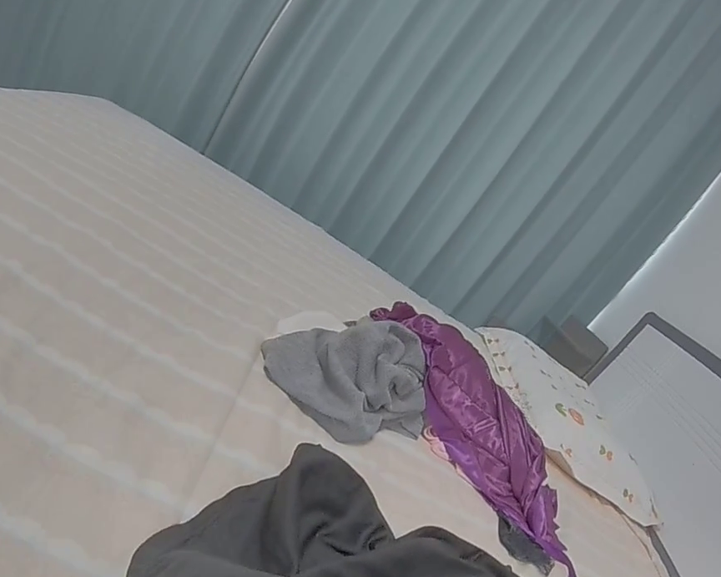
Any idea how far the spot at pixel (x=444, y=237) is from the spot at pixel (x=17, y=125)? Report lengths in centimeters. Round it. Number only. Answer: 140
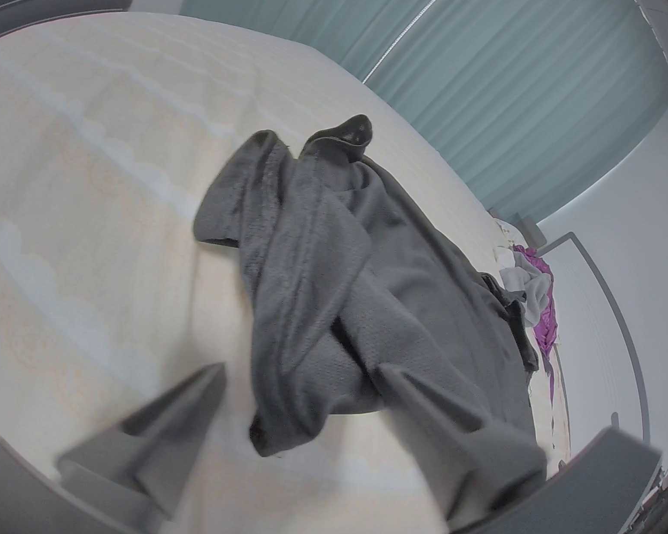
Any idea how far the spot at pixel (x=216, y=443) is from the spot at pixel (x=433, y=85)? Report lengths in centimeters. Round it. Number only. Answer: 171
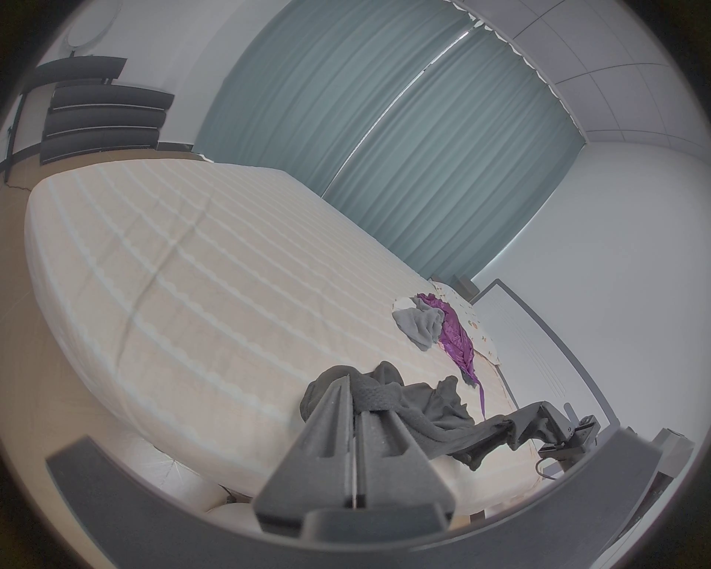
Any idea how far the spot at pixel (x=399, y=240) is from the spot at pixel (x=444, y=248)? Report lengths in centimeters. Round it. Number only. Answer: 46
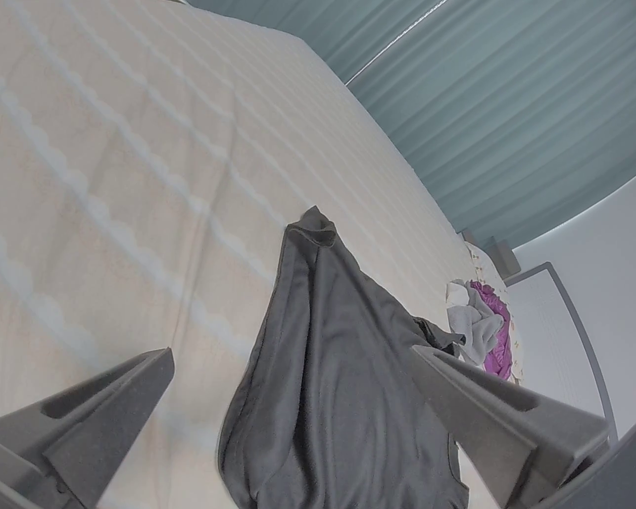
Any idea how far the spot at pixel (x=363, y=168) is from the spot at pixel (x=416, y=184)? Report lengths in centimeters. Round it. Number only. Answer: 64
